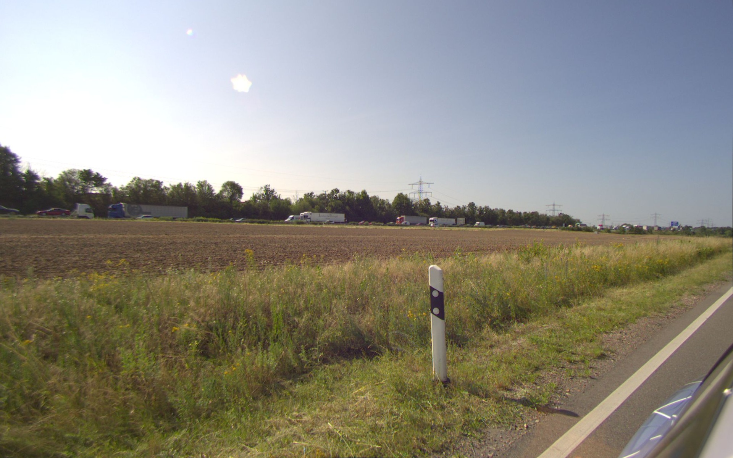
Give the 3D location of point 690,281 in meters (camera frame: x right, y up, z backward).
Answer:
(9.38, -1.54, -10.80)

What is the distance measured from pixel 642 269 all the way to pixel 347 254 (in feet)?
32.4

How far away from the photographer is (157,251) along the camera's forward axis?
12.3 metres

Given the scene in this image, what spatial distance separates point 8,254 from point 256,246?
7318 mm

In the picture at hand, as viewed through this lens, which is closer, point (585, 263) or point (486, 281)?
point (486, 281)

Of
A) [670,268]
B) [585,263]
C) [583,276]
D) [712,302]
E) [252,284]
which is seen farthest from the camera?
[670,268]

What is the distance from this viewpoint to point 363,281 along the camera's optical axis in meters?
6.61

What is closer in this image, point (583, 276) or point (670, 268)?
point (583, 276)

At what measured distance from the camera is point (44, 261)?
367 inches

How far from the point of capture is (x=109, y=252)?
1148 cm

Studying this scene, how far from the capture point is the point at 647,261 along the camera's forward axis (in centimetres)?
1403

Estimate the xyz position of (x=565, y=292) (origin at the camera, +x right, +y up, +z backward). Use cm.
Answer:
(468, -150, -869)

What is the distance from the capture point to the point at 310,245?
16666 mm

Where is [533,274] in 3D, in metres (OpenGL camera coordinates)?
(4.08, -1.15, -9.00)

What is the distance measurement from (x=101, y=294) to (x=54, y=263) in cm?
572

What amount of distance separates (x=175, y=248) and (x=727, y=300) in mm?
15348

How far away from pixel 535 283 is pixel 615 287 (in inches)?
118

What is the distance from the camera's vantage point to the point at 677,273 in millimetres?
13979

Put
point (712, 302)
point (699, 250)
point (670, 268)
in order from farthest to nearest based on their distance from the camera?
point (699, 250)
point (670, 268)
point (712, 302)

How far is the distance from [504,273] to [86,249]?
12.5 meters

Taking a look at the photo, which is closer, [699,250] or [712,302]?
[712,302]

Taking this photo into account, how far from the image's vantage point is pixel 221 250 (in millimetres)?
12929

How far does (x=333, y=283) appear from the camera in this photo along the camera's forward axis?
22.4 ft
